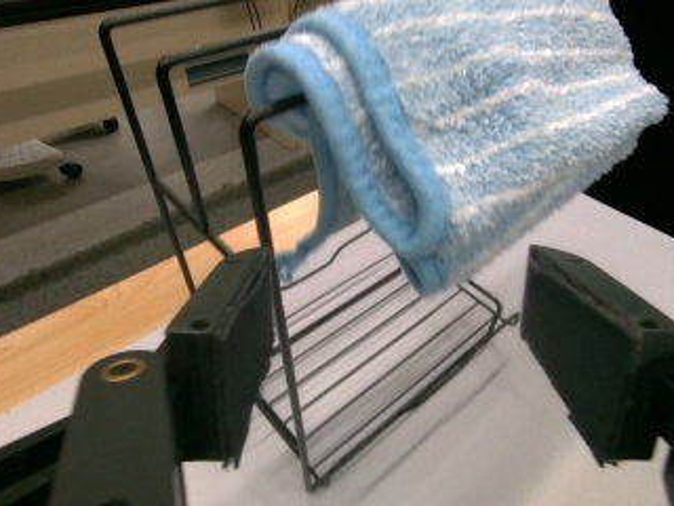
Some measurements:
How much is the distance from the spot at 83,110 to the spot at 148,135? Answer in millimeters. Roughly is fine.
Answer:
About 623 mm.
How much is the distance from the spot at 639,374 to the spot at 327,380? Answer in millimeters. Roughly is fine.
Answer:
About 309 mm.
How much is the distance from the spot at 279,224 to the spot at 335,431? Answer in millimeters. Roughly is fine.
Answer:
About 267 mm.
